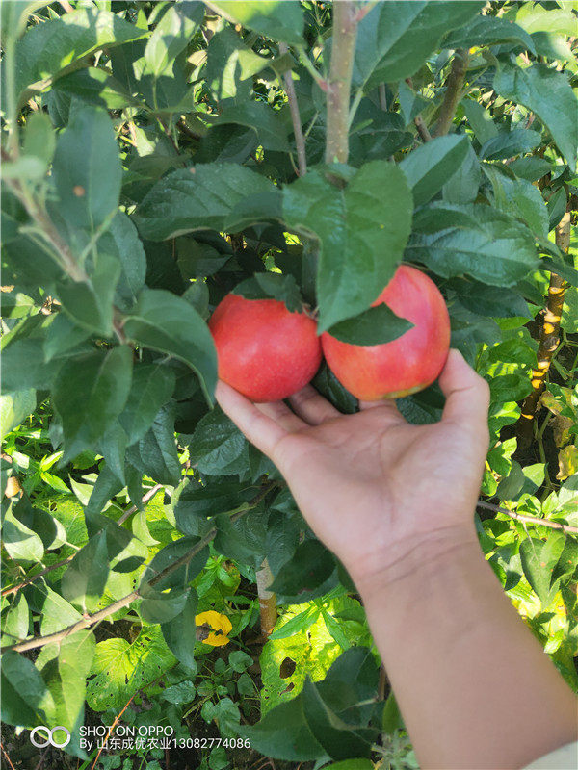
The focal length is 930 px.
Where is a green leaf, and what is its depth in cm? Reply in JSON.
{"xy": [353, 234], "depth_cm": 46.0}
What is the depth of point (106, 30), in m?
0.546
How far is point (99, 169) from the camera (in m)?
0.468
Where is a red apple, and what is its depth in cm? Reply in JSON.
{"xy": [401, 351], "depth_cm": 55.0}
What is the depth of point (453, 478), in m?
0.597
